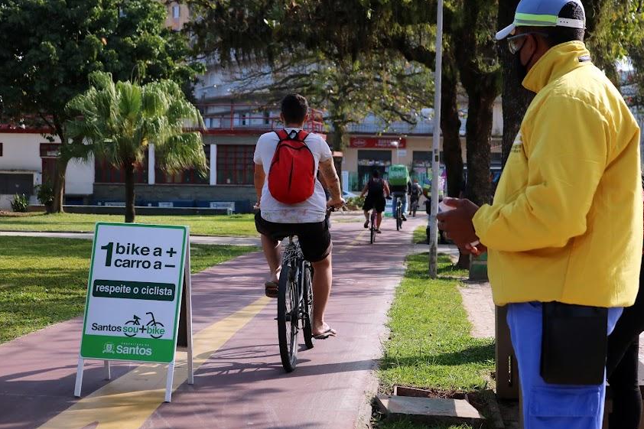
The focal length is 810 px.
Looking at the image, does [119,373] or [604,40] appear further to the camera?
[604,40]

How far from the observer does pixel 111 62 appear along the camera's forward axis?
29944mm

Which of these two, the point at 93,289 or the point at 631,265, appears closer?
the point at 631,265

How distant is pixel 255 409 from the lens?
4620 millimetres

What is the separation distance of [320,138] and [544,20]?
3134 mm

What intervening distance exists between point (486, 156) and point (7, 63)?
20724 millimetres

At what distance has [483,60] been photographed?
48.8ft

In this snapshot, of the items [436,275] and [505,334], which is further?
[436,275]

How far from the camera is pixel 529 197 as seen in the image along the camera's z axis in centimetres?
242

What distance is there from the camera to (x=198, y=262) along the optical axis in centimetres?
1360

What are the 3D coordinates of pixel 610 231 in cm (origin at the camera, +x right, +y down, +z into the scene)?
(88, 5, 247)

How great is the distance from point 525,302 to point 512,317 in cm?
11

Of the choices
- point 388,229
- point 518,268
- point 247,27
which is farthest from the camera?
point 388,229

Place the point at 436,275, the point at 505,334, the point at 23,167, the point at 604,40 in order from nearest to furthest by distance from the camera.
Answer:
the point at 505,334 < the point at 604,40 < the point at 436,275 < the point at 23,167

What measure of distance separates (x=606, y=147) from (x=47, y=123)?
33.3 metres

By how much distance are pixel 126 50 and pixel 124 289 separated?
88.7ft

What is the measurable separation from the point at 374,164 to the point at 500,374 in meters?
57.7

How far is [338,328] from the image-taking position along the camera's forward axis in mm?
7373

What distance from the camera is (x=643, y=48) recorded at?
54.5 feet

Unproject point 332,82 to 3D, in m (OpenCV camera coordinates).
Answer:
(0.39, -5.03, 31.07)

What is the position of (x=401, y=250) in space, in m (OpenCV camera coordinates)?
(1.76, 0.80, 18.03)

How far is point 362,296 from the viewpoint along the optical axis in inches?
385

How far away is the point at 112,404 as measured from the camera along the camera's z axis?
4.65 meters
